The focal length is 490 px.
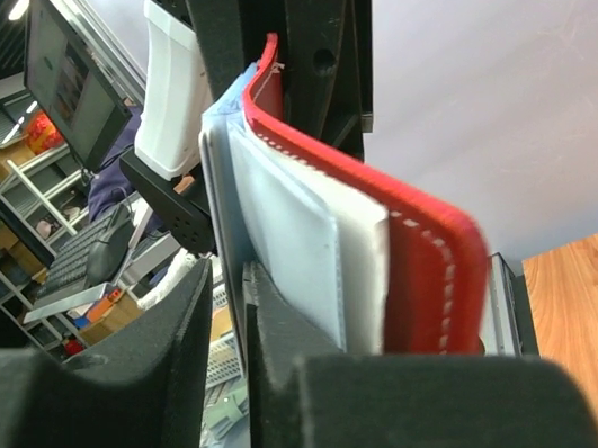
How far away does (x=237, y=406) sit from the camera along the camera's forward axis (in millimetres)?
796

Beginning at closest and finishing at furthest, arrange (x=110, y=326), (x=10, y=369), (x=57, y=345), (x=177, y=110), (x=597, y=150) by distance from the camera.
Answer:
(x=10, y=369) < (x=177, y=110) < (x=597, y=150) < (x=110, y=326) < (x=57, y=345)

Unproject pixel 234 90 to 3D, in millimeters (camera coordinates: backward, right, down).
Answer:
(-147, -20, -41)

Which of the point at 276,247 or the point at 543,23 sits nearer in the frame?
the point at 276,247

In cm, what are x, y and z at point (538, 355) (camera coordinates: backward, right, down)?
(-56.7, 26.3, 14.4)

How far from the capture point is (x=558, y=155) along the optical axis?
2.132 feet

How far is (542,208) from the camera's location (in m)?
0.69

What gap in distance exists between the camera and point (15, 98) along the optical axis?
4.39 meters

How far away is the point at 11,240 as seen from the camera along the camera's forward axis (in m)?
4.14

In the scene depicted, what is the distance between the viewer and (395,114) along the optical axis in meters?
0.68

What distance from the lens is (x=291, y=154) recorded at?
10.9cm

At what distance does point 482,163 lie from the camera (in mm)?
681

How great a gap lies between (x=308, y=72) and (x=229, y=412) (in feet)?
2.39

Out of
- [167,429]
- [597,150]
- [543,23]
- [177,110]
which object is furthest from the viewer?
[597,150]

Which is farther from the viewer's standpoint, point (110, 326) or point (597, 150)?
point (110, 326)

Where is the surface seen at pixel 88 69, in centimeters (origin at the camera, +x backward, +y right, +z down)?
(-58.5, -26.8, -19.7)

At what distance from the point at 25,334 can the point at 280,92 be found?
494.1 centimetres

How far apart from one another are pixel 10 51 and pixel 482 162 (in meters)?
4.75

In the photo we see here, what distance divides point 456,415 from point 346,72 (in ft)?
0.60

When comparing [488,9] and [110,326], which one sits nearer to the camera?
[488,9]

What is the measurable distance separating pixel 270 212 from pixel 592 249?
632 mm

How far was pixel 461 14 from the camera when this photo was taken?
1.954 ft

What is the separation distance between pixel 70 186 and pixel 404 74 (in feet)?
13.96
